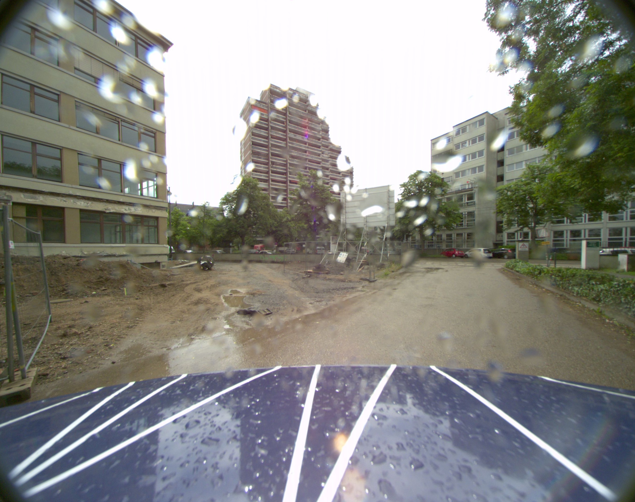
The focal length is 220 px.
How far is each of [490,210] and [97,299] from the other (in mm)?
51787

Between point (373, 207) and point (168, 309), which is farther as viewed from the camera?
point (373, 207)

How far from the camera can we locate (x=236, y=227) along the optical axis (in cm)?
3154

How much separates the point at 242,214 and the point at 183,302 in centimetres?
2747

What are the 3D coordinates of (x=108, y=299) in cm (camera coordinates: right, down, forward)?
(-715, 158, 757)

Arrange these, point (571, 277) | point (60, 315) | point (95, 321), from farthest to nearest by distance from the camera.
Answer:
point (571, 277), point (60, 315), point (95, 321)

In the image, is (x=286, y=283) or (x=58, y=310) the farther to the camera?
(x=286, y=283)

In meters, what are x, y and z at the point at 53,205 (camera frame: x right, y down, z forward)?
(-18.13, -3.27, 15.25)

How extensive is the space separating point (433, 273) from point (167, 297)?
13692mm

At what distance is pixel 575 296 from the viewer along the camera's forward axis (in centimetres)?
593

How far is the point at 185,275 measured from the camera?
14.6 meters

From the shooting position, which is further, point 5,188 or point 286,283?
point 5,188

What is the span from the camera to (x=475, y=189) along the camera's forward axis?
1510 inches

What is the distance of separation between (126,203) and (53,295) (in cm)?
1415

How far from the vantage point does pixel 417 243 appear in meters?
47.9

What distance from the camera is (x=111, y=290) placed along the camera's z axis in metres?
9.18

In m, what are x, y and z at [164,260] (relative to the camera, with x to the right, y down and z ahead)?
(-14.67, 0.63, 21.19)

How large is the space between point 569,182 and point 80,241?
1025 inches

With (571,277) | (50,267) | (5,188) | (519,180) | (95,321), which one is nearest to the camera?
(95,321)

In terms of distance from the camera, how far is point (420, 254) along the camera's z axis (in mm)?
37462

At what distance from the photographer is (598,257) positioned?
1312 cm

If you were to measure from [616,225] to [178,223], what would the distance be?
7135 centimetres

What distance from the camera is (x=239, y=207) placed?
36200 millimetres
